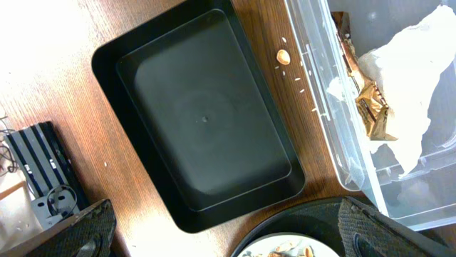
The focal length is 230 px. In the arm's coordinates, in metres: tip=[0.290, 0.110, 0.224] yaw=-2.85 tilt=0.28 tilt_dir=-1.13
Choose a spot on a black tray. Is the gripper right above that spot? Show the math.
Black tray: pixel (176, 71)
Going straight down, the gripper lands at: (235, 123)
Offset right in the image ≈ -0.081 m
Offset up in the image ≈ 0.071 m
Image right, in the arm's axes = (cos(yaw), sin(yaw)) = (cos(-2.85), sin(-2.85)) = (-0.958, -0.287)
Image up, in the arm's axes = (-sin(yaw), cos(yaw)) = (0.287, -0.958)
Move = offset right · image right + offset up · image up = -0.081 · (-0.958, -0.287) + 0.071 · (0.287, -0.958) = (0.098, -0.045) m
Goal = tip + move = (0.290, 0.110) + (0.098, -0.045) = (0.388, 0.065) m
Length of the move = √(0.098² + (-0.045)²) = 0.108 m
Lined up (within 0.02 m)? 0.108 ≥ 0.02, so no
